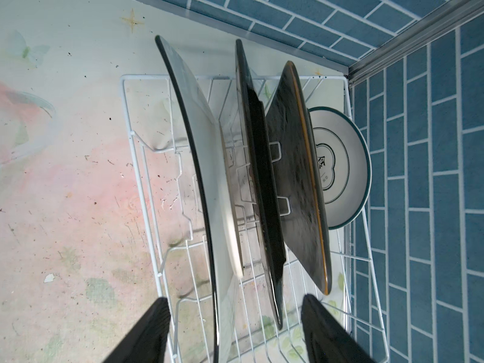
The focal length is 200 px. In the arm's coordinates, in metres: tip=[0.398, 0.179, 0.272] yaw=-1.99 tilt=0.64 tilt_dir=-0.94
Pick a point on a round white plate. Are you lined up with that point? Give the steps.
Round white plate: at (343, 163)
Spot straight below the gripper: (211, 281)
Offset right in the picture ≈ 0.221 m
Offset up in the picture ≈ 0.102 m
Picture right, in the arm's axes = (cos(yaw), sin(yaw)) = (cos(-1.99), sin(-1.99)) = (-0.407, -0.913)
Picture up, in the arm's axes = (-sin(yaw), cos(yaw)) = (0.913, -0.407)
Move = offset right × picture right + offset up × picture up = 0.221 × (-0.407, -0.913) + 0.102 × (0.913, -0.407) = (0.003, -0.243) m
Goal = tip + move = (0.398, 0.179) + (0.003, -0.243) = (0.401, -0.064) m
Distance to move = √(0.003² + (-0.243)²) = 0.243 m
Lined up (within 0.02 m)? 0.243 ≥ 0.02, so no
